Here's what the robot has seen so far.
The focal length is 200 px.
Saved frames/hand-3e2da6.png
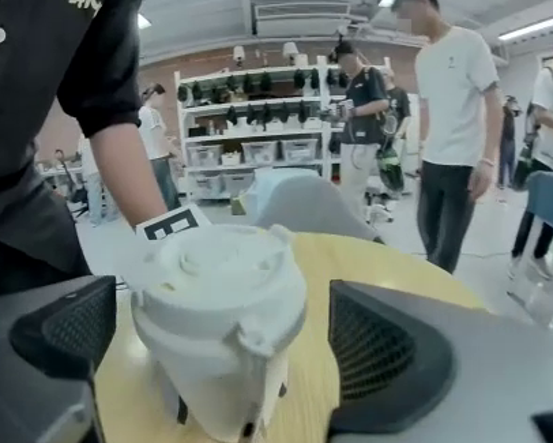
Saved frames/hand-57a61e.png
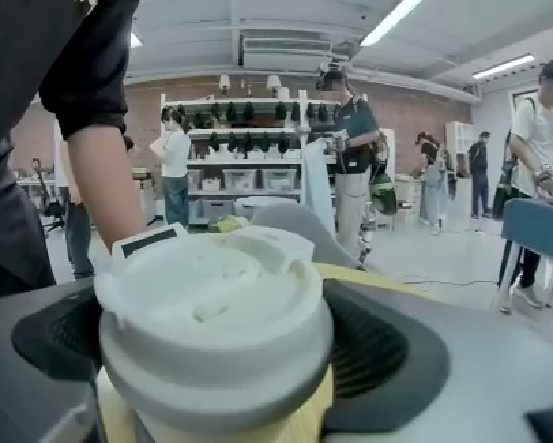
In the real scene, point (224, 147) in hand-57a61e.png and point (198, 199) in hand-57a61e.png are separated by 0.85 meters, point to point.
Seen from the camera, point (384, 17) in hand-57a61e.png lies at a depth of 1.55 meters.
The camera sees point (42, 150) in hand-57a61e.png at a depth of 2.25 meters.
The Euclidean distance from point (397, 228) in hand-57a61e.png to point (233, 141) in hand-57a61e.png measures 2.89 meters.
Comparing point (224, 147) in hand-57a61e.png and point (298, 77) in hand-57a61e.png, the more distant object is point (298, 77) in hand-57a61e.png.
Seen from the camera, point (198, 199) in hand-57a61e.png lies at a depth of 2.84 meters.
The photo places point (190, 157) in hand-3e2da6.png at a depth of 2.75 meters.
